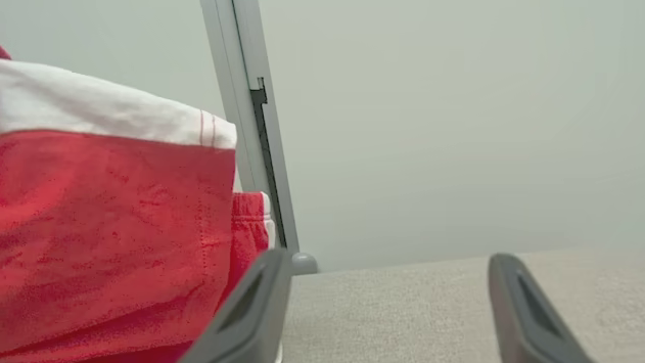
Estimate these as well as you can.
Which is at less depth: the spot at (356, 301) or the spot at (594, 88)?

spot at (356, 301)

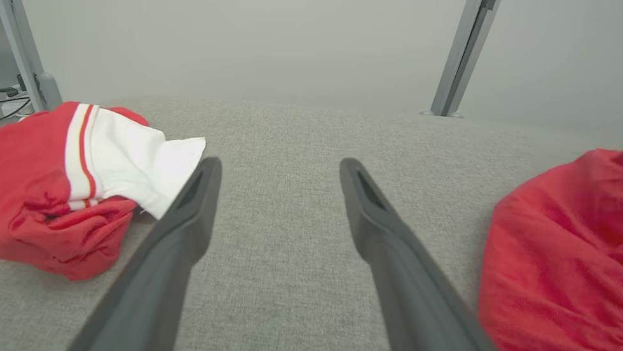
Which is at less depth: the spot at (42, 293) or the spot at (467, 233)?

spot at (42, 293)

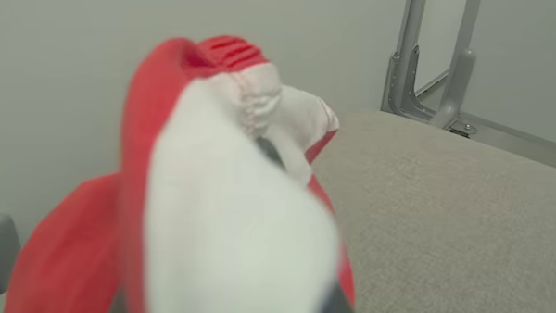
Which is at less depth: the spot at (507, 67) or the spot at (344, 98)?

spot at (507, 67)

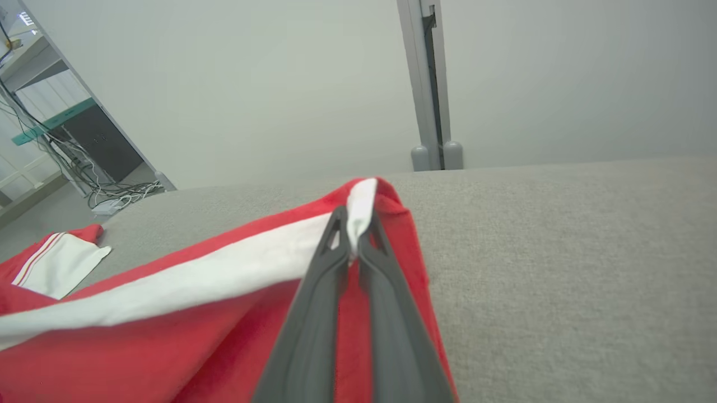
Which is at less depth: the spot at (628, 270) or the spot at (476, 41)?

spot at (628, 270)

